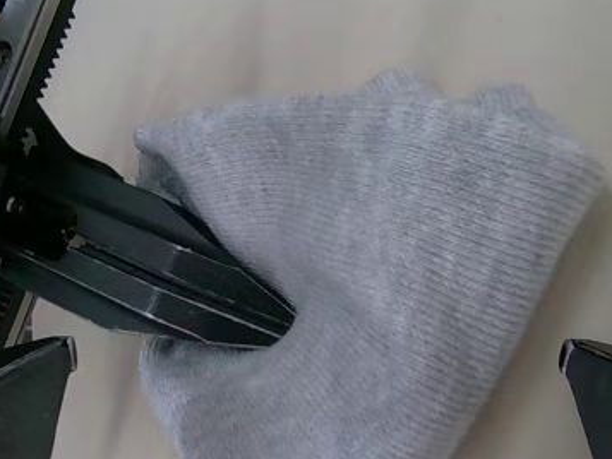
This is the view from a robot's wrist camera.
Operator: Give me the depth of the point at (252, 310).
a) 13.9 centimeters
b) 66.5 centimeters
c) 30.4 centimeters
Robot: a) 13.9 centimeters
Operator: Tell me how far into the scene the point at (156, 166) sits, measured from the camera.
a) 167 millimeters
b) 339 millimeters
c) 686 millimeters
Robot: a) 167 millimeters
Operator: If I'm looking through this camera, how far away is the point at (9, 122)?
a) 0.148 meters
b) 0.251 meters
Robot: a) 0.148 meters
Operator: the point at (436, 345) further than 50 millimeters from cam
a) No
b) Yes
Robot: b) Yes
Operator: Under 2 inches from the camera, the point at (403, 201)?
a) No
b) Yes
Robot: a) No
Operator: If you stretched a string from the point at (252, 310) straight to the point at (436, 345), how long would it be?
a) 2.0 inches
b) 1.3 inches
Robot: a) 2.0 inches
